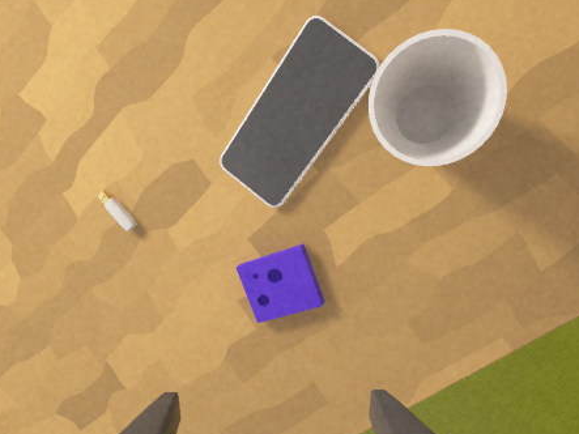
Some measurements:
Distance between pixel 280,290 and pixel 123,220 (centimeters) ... 17
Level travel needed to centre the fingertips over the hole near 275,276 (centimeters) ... 6
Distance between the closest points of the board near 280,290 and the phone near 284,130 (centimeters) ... 4
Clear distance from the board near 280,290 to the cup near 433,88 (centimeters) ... 12
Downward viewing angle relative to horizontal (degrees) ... 73
